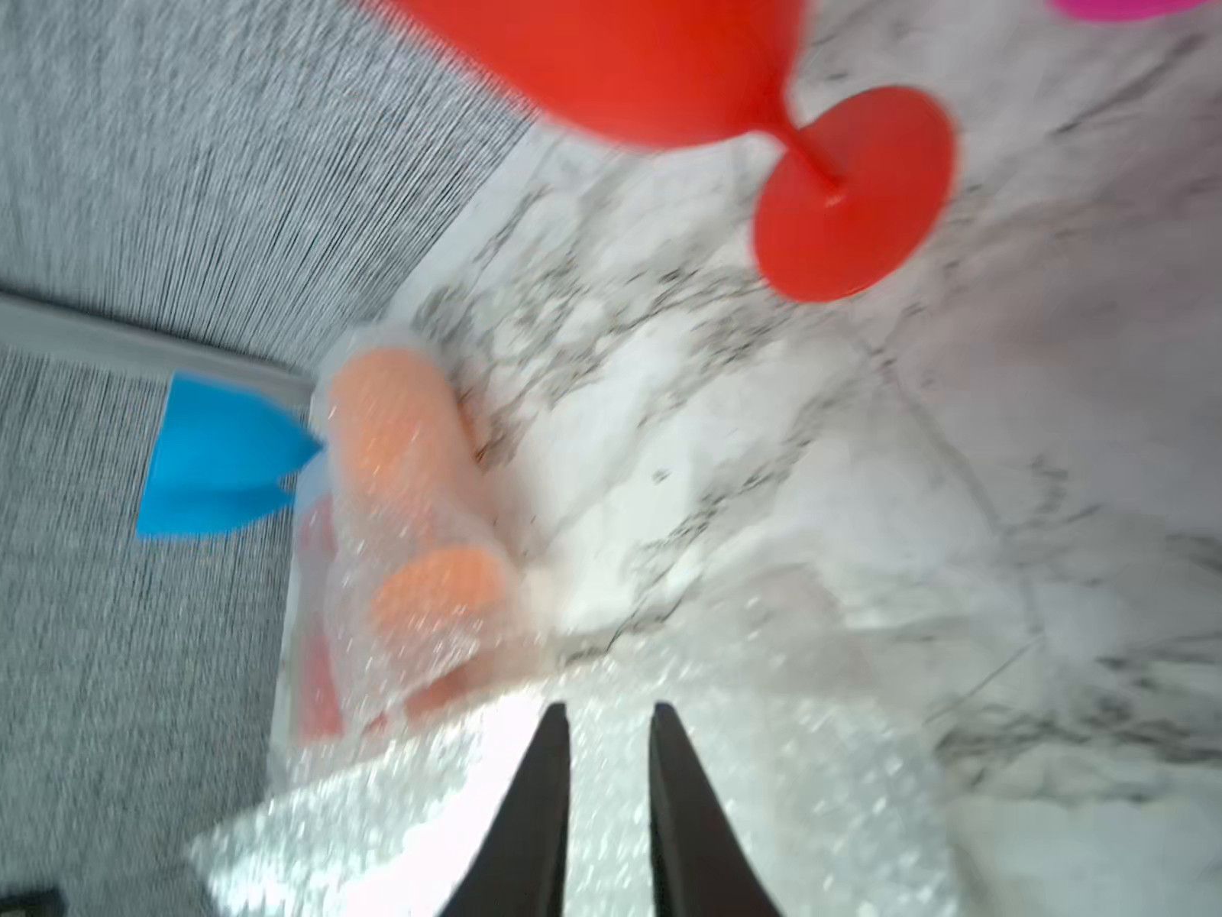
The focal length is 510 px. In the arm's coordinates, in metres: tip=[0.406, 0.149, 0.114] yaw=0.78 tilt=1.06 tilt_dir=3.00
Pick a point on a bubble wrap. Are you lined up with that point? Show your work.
Bubble wrap: at (365, 842)
Going straight down, the gripper lands at: (850, 689)
Gap right in the image ≈ -0.229 m
Gap up in the image ≈ -0.083 m
Image right, in the arm's axes = (cos(yaw), sin(yaw)) = (cos(0.78), sin(0.78)) = (0.711, 0.703)
Image up, in the arm's axes = (-sin(yaw), cos(yaw)) = (-0.703, 0.711)
Move = gap right · image right + gap up · image up = -0.229 · (0.711, 0.703) + (-0.083) · (-0.703, 0.711) = (-0.104, -0.220) m
Target = tip + move = (0.406, 0.149) + (-0.104, -0.220) = (0.302, -0.071) m
Length of the move = √((-0.104)² + (-0.220)²) = 0.243 m
Lined up (within 0.02 m)? 0.243 ≥ 0.02, so no
